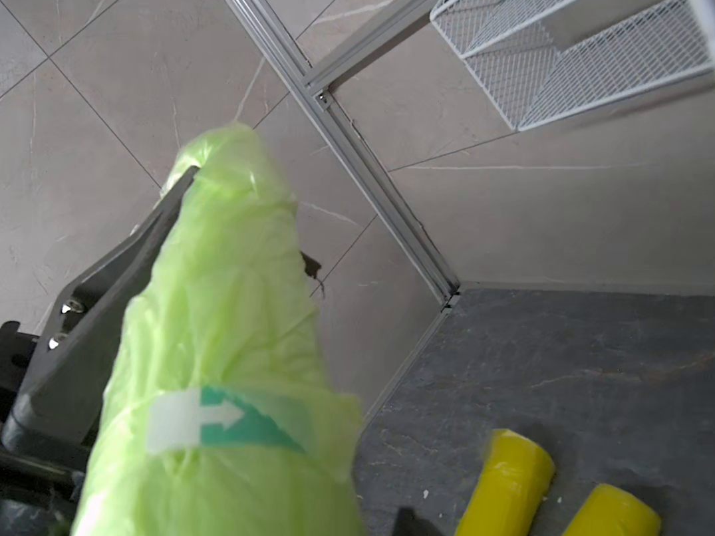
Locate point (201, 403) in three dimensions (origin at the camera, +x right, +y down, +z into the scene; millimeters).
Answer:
(-26, 21, 71)

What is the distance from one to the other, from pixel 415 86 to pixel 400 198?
0.709 ft

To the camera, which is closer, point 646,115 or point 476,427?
point 646,115

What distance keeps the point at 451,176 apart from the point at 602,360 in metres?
0.293

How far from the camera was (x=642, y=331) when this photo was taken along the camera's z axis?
23.59 inches

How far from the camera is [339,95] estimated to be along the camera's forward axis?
73.9 centimetres

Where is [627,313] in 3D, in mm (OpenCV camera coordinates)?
(303, 52, 627)

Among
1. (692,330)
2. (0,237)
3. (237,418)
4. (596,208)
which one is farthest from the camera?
(596,208)

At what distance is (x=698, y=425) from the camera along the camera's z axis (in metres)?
0.495

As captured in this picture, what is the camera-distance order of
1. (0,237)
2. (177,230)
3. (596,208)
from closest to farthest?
1. (177,230)
2. (0,237)
3. (596,208)

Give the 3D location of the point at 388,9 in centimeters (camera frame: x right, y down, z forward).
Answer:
(2.9, -28.7, 56.8)

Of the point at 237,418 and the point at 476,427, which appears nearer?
the point at 237,418

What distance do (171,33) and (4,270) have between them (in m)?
0.393

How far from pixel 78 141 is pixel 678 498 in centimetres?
72.8

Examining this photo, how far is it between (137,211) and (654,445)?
629 mm

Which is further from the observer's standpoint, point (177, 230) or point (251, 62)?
point (251, 62)

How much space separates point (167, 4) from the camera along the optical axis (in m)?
0.612

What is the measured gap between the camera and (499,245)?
0.762 meters

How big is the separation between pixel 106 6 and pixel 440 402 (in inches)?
27.46

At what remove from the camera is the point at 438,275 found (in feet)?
2.860

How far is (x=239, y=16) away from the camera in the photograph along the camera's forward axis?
0.677 meters

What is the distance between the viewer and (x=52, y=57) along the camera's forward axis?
0.519 meters

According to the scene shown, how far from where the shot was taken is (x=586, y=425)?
547mm
